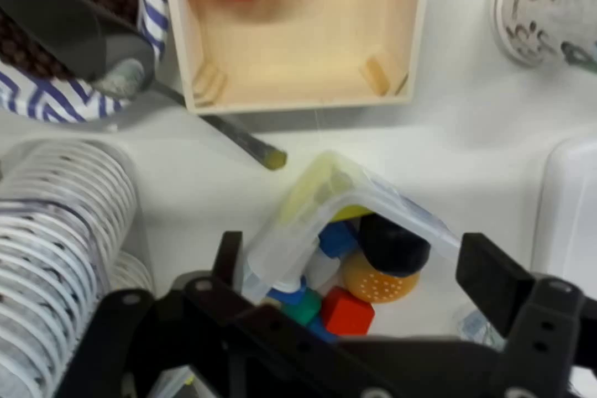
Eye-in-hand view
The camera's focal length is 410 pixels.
need width of the red block
Report lengths in metres.
0.048
Tell me how far into the scene the pale wooden box sits, measured from the camera. Report lengths in metres.
0.275
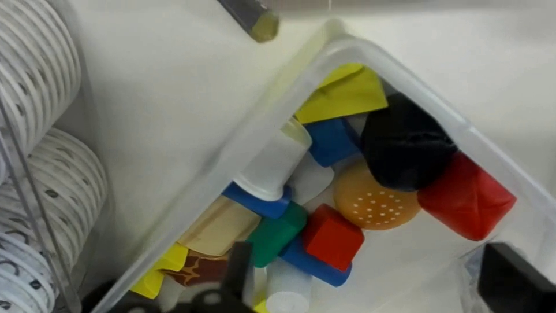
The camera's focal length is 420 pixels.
Tell me how far into the scene the orange dotted bun sits, measured from the camera. Report lengths in metres.
0.316
